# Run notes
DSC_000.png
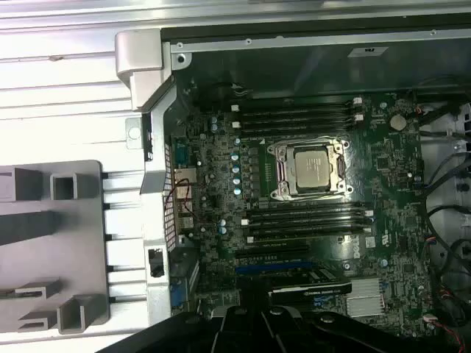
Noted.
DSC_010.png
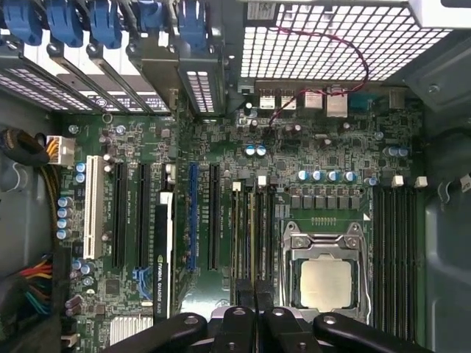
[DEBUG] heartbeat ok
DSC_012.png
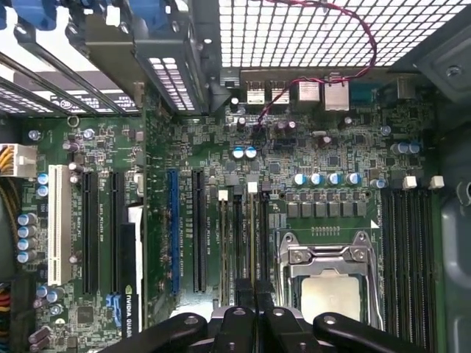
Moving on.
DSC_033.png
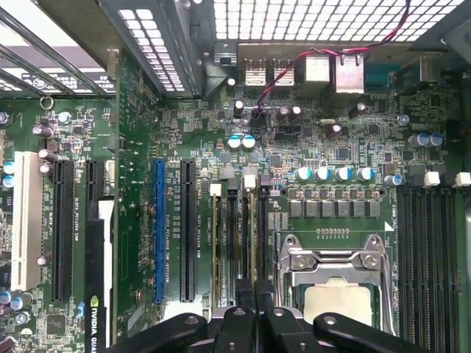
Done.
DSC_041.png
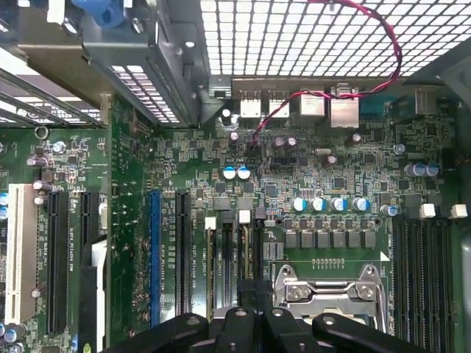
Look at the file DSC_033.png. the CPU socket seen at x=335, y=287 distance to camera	18.6 centimeters.
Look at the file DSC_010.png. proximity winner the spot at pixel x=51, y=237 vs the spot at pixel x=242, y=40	The spot at pixel x=242, y=40.
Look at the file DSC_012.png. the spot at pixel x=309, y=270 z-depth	21.4 centimeters.
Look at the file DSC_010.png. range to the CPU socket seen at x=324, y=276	24.6 centimeters.
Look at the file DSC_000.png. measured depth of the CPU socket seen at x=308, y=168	35.2 centimeters.
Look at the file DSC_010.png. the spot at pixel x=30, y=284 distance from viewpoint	20.8 centimeters.
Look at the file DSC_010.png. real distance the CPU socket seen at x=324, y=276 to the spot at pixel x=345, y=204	6.3 centimeters.
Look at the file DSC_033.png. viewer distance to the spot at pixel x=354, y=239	19.4 centimeters.
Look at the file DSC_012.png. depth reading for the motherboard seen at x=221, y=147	22.4 centimeters.
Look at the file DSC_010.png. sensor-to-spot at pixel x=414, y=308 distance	25.0 centimeters.
